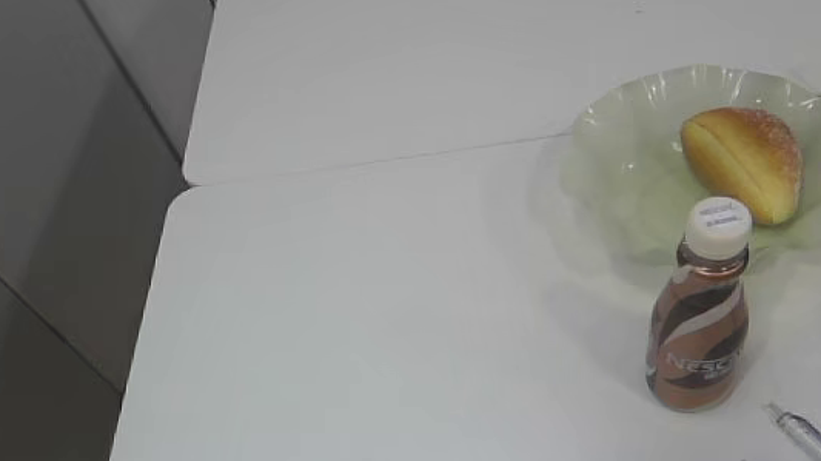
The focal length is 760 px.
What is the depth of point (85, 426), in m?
1.268
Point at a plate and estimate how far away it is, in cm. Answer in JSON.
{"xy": [610, 161], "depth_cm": 62.8}
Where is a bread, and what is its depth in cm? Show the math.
Location: (743, 142)
Opposite edges: (689, 166), (801, 166)
Size in pixels = 801 − 689 = 112 px
Physical size ≈ 8.3 cm
Distance = focal length × physical size ÷ size in pixels = 760 × 8.3 ÷ 112 = 56.3 cm
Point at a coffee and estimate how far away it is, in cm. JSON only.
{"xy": [698, 310], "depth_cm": 43.0}
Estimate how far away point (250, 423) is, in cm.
56.1
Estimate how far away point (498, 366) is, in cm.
55.4
